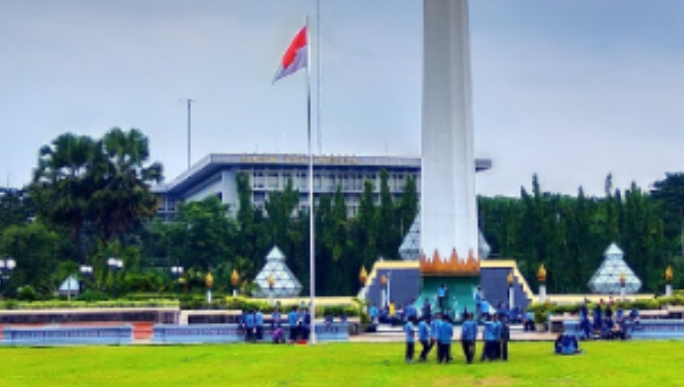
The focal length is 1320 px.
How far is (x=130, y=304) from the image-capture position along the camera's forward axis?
52.2 meters

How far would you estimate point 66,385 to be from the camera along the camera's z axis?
26.5m

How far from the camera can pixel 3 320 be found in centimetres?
5009

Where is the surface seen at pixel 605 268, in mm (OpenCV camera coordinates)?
(15664, 4442, 78003)

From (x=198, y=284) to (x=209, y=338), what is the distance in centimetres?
2817

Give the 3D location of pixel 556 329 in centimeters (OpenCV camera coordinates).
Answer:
(732, 464, 4513)

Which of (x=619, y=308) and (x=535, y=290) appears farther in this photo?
(x=535, y=290)

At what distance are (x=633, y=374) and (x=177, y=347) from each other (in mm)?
18593

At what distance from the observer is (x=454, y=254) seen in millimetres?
51268

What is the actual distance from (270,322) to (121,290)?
19324mm

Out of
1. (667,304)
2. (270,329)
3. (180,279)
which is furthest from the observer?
(180,279)

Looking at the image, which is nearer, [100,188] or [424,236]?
[424,236]

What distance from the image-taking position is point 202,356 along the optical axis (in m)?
35.9

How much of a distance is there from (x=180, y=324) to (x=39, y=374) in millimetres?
16362

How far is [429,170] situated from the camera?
51.0 m

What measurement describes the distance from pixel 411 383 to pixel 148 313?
1033 inches

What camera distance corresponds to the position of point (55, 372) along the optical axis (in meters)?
30.6

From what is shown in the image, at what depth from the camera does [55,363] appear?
34.1m

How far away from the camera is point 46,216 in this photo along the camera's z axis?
72.7 metres

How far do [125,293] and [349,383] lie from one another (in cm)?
3815

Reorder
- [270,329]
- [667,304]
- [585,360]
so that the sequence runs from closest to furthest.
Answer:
1. [585,360]
2. [270,329]
3. [667,304]

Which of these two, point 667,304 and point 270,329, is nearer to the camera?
point 270,329

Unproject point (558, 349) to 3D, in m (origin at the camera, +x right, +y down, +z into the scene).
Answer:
(5.42, 3.91, 33.10)
